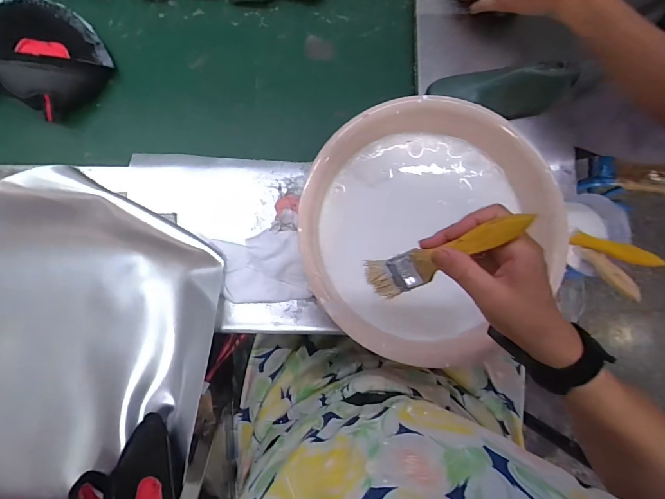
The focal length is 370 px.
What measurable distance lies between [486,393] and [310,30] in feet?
2.07

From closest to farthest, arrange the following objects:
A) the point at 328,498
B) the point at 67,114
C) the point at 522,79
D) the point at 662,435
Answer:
the point at 328,498
the point at 662,435
the point at 522,79
the point at 67,114

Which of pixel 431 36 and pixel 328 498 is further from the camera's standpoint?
pixel 431 36

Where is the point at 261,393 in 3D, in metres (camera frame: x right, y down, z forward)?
(-0.102, 0.206, 0.527)

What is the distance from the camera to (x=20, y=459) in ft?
1.56

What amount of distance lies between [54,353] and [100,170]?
10.12 inches

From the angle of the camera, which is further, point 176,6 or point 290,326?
point 176,6

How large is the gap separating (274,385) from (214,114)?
430 mm

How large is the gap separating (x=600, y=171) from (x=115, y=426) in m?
1.03

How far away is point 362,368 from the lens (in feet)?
1.79

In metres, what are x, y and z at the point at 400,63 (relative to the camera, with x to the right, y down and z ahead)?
(0.111, -0.301, 0.596)

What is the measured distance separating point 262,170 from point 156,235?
17.3 centimetres

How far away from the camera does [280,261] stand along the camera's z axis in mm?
501

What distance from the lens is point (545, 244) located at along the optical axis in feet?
1.46

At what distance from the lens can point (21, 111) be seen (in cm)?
55.9

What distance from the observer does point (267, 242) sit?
50.6cm

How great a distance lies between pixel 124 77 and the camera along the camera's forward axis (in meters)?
0.58

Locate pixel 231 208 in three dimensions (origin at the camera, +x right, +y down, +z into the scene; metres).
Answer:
(-0.149, -0.061, 0.541)

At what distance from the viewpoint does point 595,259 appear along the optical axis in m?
0.47

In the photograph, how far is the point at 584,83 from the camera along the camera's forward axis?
2.205ft

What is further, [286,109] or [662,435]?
[286,109]

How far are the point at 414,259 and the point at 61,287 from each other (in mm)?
479

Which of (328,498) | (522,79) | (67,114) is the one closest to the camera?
(328,498)
